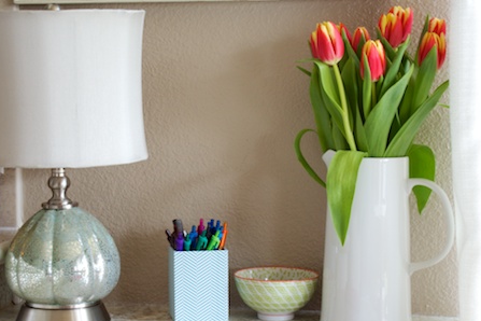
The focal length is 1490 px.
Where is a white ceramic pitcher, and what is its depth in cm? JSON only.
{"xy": [376, 252], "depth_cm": 195.4}
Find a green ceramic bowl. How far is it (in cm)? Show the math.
Position in the image: (276, 290)
Opposite edges: (237, 290), (314, 290)
Apparent size = 314 - 237 = 77 px
Actual size ~ 10.5 cm
Distance = focal length * actual size / apparent size = 1490 * 10.5 / 77 = 203.2 cm
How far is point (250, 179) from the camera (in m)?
2.12
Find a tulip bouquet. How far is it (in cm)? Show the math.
Position in the image: (372, 101)
Opposite edges: (340, 239), (396, 7)
Apparent size = sqrt((396 - 340)**2 + (239 - 7)**2) = 239 px
Actual size ~ 31.2 cm
Distance = focal length * actual size / apparent size = 1490 * 31.2 / 239 = 194.5 cm
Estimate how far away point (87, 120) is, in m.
1.93
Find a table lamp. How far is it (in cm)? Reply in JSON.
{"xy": [56, 130], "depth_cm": 192.1}
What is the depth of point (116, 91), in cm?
194.4
